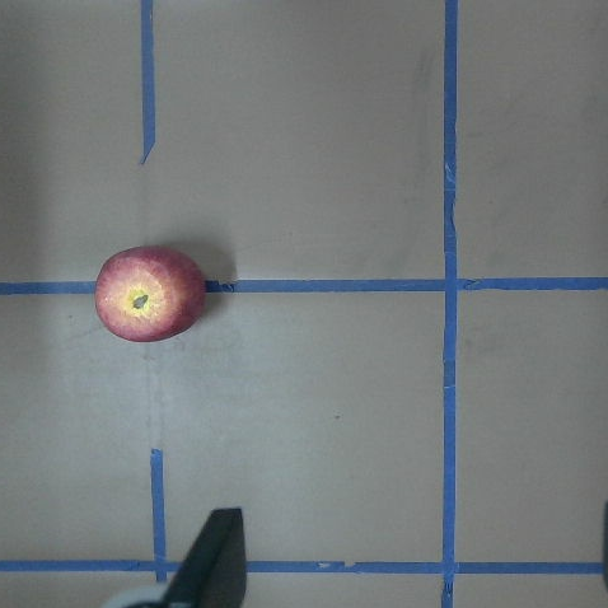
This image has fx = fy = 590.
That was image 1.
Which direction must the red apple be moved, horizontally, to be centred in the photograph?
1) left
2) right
2
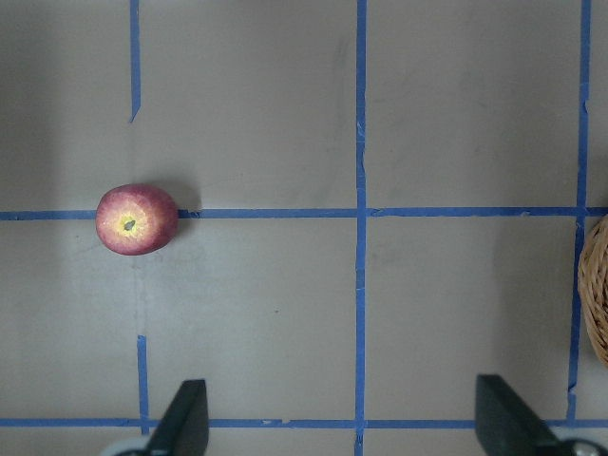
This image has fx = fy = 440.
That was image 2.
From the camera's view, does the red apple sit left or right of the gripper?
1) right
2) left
2
